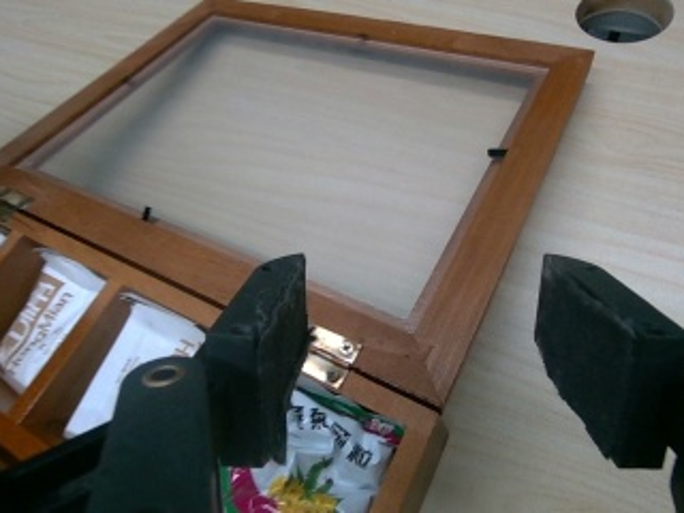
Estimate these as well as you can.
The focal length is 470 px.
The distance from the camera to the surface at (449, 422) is 18 cm.
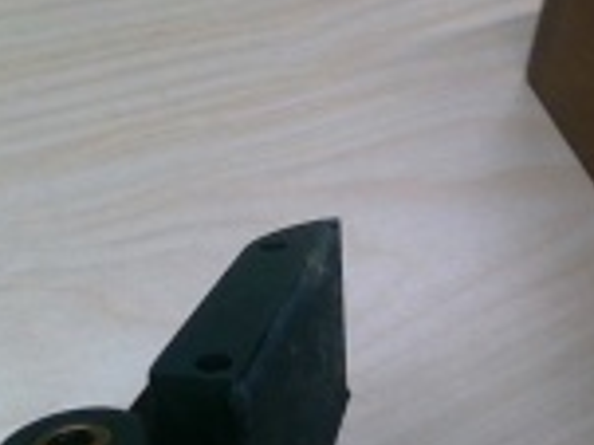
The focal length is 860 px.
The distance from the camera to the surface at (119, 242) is 18 cm.
